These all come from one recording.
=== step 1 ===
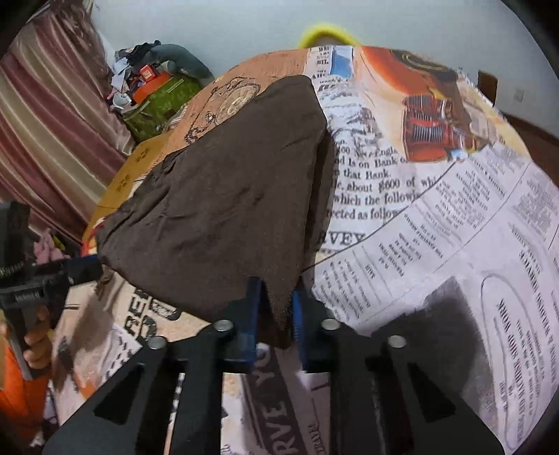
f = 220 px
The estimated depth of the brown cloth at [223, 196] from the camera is 0.158 m.
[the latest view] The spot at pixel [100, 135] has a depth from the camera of 1.145 m.
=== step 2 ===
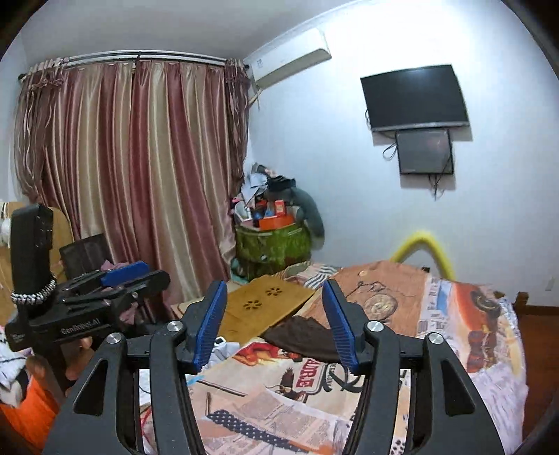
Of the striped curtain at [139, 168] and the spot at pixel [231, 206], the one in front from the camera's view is the striped curtain at [139, 168].
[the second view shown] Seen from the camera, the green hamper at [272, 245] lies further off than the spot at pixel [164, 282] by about 1.555 m.
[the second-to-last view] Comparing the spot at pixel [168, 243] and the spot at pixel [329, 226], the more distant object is the spot at pixel [168, 243].
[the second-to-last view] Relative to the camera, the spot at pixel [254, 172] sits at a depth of 0.157 m.
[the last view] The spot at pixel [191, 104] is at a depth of 1.679 m.
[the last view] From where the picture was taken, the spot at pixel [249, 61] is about 1.817 m away.
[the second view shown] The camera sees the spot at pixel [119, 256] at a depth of 1.371 m.
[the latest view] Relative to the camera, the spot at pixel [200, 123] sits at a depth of 1.762 m.
